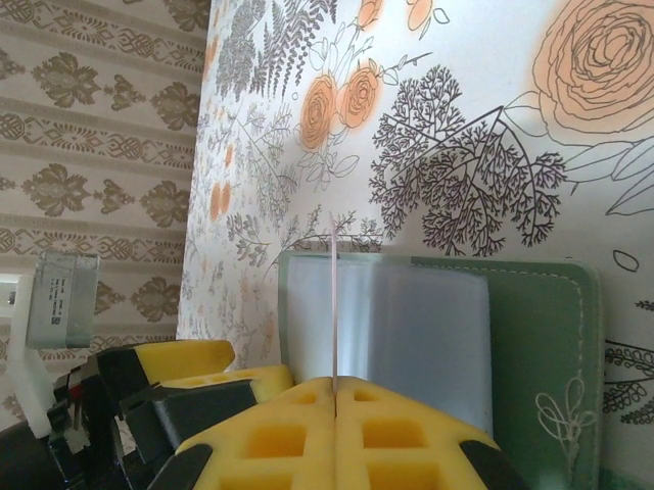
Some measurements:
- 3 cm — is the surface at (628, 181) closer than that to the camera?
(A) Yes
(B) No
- B
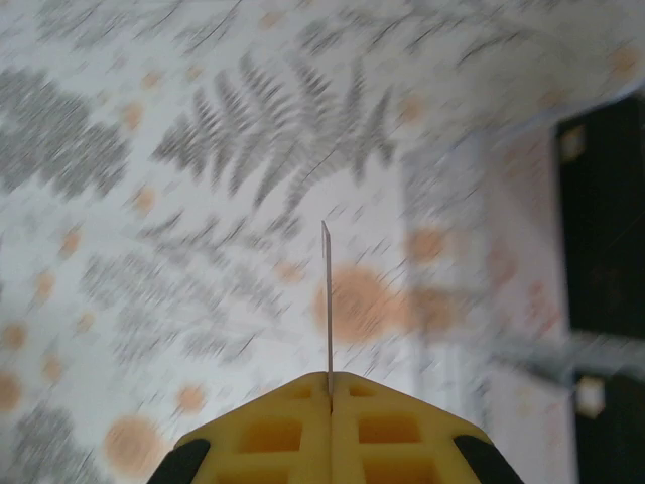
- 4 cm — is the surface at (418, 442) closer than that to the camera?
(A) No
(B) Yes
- A
